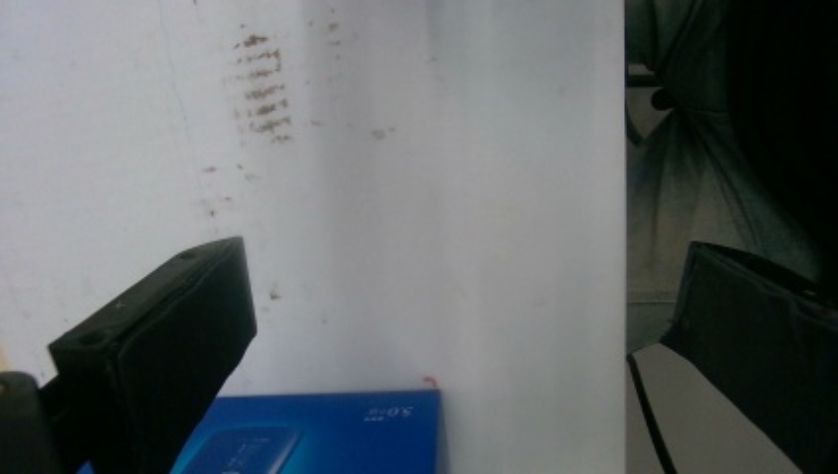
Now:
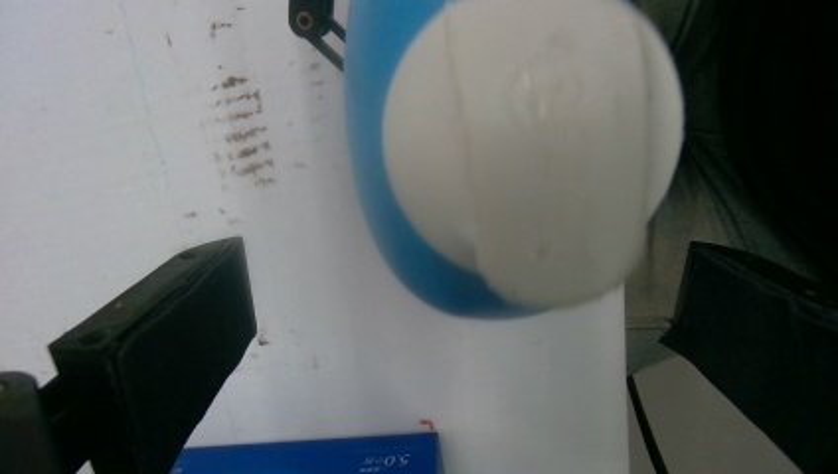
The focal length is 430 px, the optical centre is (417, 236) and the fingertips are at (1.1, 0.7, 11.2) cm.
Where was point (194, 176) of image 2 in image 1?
[214, 132]
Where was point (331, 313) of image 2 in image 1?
[340, 269]
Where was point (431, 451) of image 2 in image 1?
[434, 407]
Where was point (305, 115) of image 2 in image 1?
[322, 74]
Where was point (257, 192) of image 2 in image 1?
[274, 149]
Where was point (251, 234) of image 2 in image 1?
[267, 190]
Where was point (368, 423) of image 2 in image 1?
[372, 377]
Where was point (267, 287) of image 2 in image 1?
[280, 242]
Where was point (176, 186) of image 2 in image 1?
[197, 141]
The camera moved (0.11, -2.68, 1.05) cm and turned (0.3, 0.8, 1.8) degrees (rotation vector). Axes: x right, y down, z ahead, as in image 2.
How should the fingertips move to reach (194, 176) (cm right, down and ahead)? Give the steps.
Same point in image 1: (214, 132)
Lens distortion: small
Without the rotation = (214, 132) rotated by (-0.3, -0.8, -1.8) degrees = (204, 140)
Disparity in y = 140 - 176 = -36 px
Pixels from centre = 140 - 236 = -96 px
Depth = (focal length * move down - pixels from centre * move ahead) / disparity = (430 * (-2.68) - (-96) * 1.05) / (-36) = (-1152.4 - (-100.8)) / (-36) = -1051.6 / (-36) = 29.2 cm
Right of the camera: about -15.3 cm
Down from the camera: about -4.1 cm
From the fingertips = (right, down, depth) - fingertips = (-15.3, -4.1, 29.2) - (1.1, 0.7, 11.2) = (-16.4, -4.8, 18.0) cm
Between the fingers? no
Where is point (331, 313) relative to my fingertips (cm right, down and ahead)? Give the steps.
Same point in image 1: (340, 269)
Lens distortion: small
Without the rotation = (340, 269) rotated by (-0.3, -0.8, -1.8) degrees = (335, 274)
Disparity in y = 274 - 313 = -39 px
Pixels from centre = 274 - 236 = 38 px
Depth = (focal length * move down - pixels from centre * move ahead) / disparity = (430 * (-2.68) - 38 * 1.05) / (-39) = (-1152.4 - 39.9) / (-39) = -1192.3 / (-39) = 30.6 cm
Right of the camera = (x - centre x) * depth / focal length = (331 - 417) * 30.6 / 430 = -6.1 cm
Down from the camera = (y - centre y) * depth / focal length = (313 - 236) * 30.6 / 430 = 5.5 cm
From the fingertips = (right, down, depth) - fingertips = (-6.1, 5.5, 30.6) - (1.1, 0.7, 11.2) = (-7.2, 4.8, 19.4) cm
Between the fingers? no
